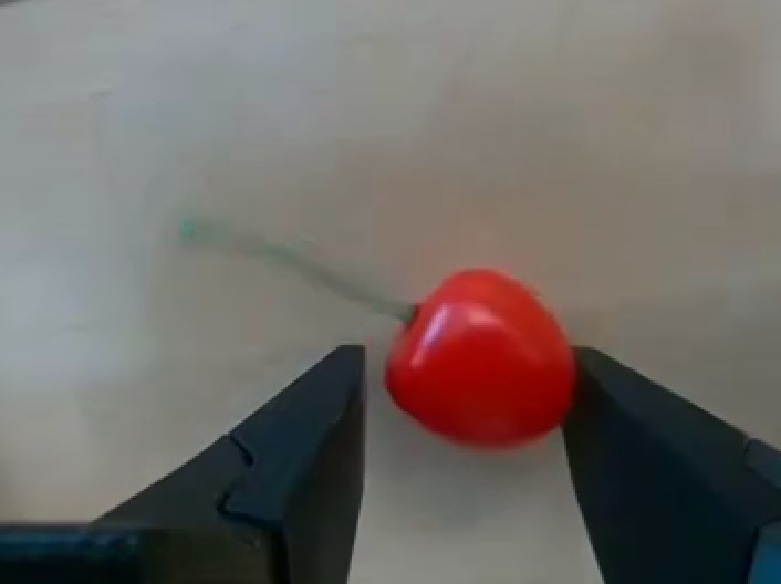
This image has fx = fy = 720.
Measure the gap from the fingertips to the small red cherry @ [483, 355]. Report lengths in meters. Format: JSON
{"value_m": 0.014}
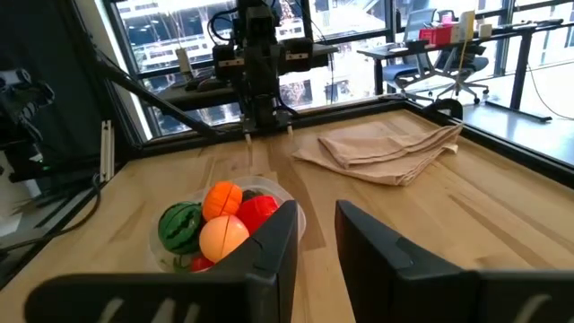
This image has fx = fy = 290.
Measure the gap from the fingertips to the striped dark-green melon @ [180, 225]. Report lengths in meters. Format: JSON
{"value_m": 0.249}
